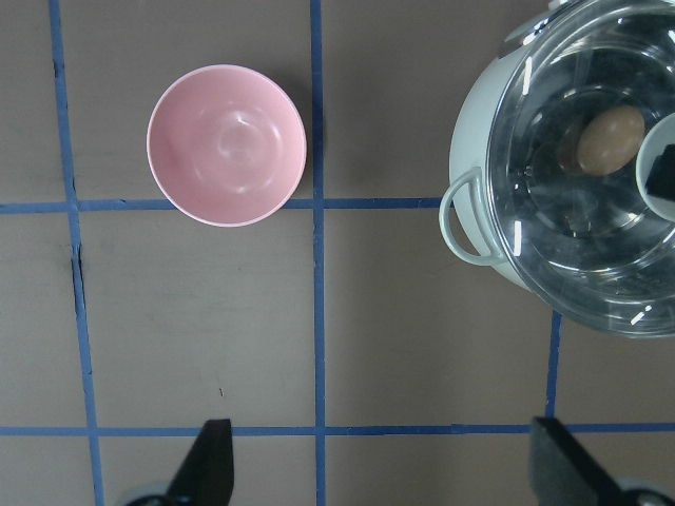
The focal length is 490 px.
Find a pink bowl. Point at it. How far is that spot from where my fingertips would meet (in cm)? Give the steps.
Where the fingertips would meet: at (378, 429), depth ≈ 16.0 cm
Pink bowl: at (226, 146), depth ≈ 45.7 cm
Forward = object depth - fingertip depth = 45.7 - 16.0 = 29.7 cm
Right of the fingertips ≈ -12.0 cm
Down from the fingertips ≈ -15.8 cm
Total distance = √(forward² + right² + down²) = √(29.7² + (-12.0)² + (-15.8)²) = 35.7 cm
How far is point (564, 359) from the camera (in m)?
0.500
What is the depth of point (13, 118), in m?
0.463
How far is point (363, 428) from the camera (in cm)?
51.3
